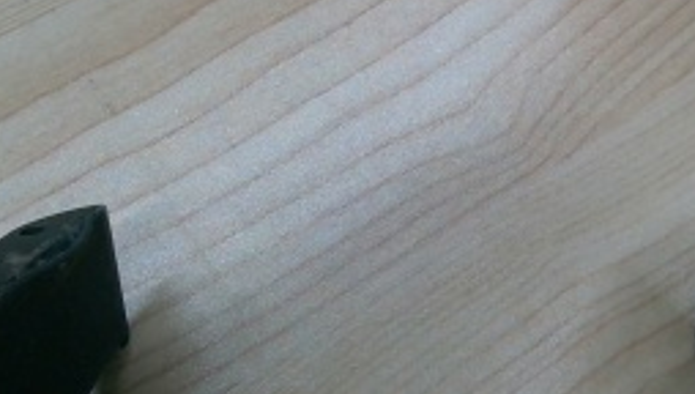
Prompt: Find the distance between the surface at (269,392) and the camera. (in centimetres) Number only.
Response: 9.0

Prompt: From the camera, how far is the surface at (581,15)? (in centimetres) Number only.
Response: 12.2

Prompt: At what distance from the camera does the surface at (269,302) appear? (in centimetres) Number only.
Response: 9.7

